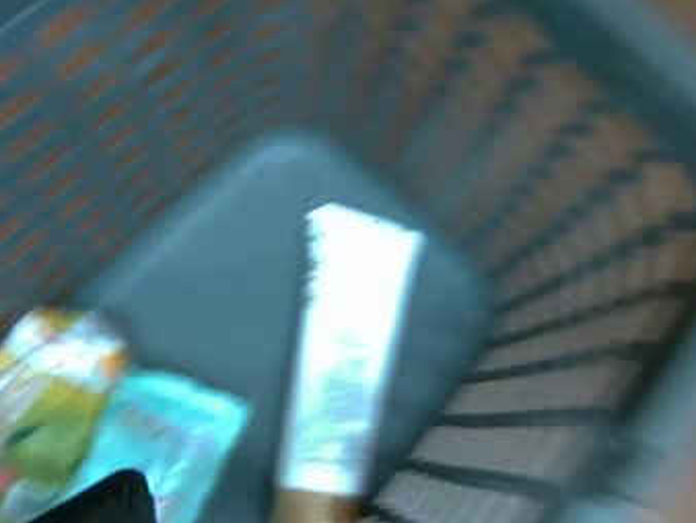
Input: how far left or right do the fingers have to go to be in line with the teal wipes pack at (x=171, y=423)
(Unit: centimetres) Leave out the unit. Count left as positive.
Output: 17.0
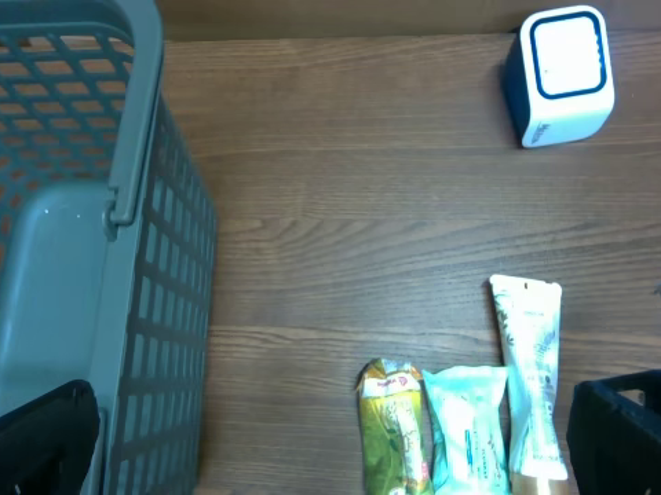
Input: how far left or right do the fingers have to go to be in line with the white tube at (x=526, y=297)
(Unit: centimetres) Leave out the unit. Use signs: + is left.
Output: -20.4
